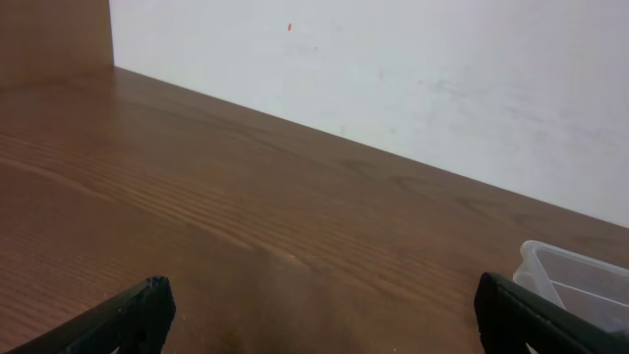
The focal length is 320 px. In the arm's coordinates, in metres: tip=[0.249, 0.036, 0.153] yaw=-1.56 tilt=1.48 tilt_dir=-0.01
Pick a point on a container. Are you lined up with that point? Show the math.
Container: at (575, 280)
Going straight down, the gripper lands: below the picture
Offset right in the picture ≈ 0.262 m
Offset up in the picture ≈ 0.132 m
Picture right, in the arm's axes = (cos(yaw), sin(yaw)) = (cos(-1.56), sin(-1.56)) = (0.011, -1.000)
Picture up, in the arm's axes = (-sin(yaw), cos(yaw)) = (1.000, 0.011)
Move = offset right × picture right + offset up × picture up = 0.262 × (0.011, -1.000) + 0.132 × (1.000, 0.011) = (0.135, -0.261) m
Target = tip + move = (0.249, 0.036) + (0.135, -0.261) = (0.384, -0.225) m
Distance to move = √(0.135² + (-0.261)²) = 0.294 m
Lined up (within 0.02 m)? 0.294 ≥ 0.02, so no
